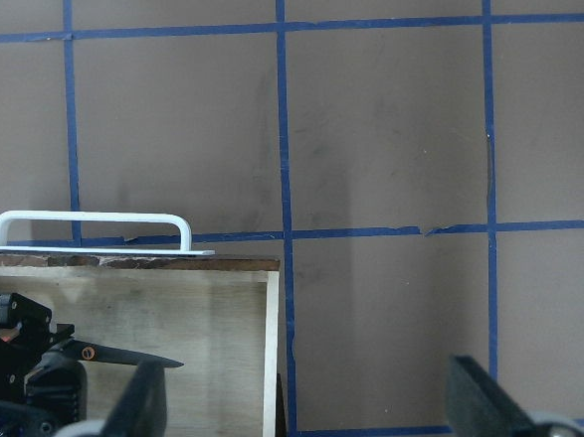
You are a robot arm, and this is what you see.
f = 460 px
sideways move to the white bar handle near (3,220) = left by 24 centimeters
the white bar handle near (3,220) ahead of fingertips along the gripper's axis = 23 centimeters
